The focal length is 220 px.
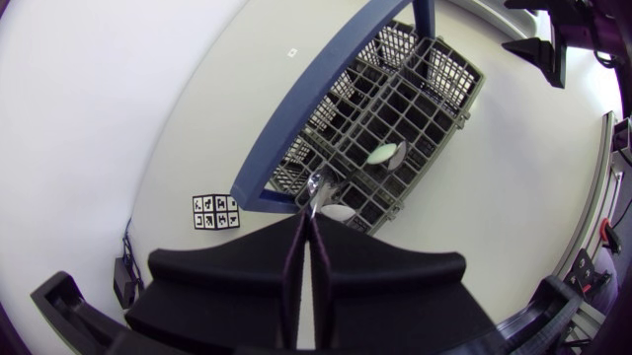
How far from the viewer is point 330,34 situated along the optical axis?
361mm

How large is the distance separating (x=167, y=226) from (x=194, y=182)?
0.17 meters

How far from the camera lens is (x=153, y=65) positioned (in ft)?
1.39

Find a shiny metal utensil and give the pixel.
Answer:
(316, 185)

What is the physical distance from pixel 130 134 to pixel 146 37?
26.5cm

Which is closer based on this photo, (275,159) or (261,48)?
(275,159)

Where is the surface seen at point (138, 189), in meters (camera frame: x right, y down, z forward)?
(-0.545, 0.094, 0.574)

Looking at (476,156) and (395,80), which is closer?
(395,80)

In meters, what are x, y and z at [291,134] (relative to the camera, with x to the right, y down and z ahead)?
(-0.008, -0.013, 0.113)

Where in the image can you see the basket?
(415, 89)

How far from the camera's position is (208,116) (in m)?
0.46

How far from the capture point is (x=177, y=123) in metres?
0.51

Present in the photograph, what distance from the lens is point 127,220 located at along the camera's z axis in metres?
0.59

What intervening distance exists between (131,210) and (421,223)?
2.721 feet

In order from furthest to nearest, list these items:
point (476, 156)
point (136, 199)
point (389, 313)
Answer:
point (136, 199), point (476, 156), point (389, 313)

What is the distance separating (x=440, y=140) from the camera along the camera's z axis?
166 millimetres

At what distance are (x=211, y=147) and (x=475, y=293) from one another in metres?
0.54

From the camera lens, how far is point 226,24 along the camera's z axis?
1.643 feet

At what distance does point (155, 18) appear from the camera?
35.0 cm
